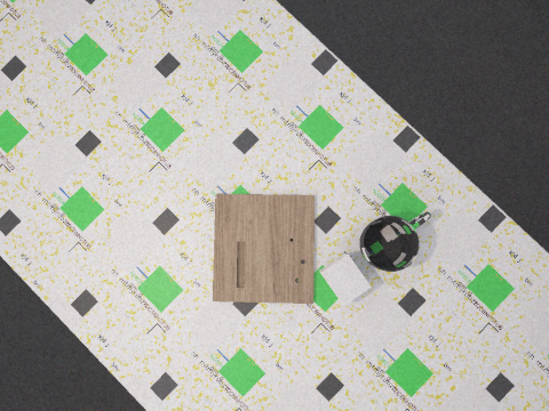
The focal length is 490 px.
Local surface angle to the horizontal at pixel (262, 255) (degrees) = 0
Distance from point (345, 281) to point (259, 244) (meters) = 0.16
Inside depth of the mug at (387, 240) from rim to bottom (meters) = 0.07
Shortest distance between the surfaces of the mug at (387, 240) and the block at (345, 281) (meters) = 0.02
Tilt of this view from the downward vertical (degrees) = 5
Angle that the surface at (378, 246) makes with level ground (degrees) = 0
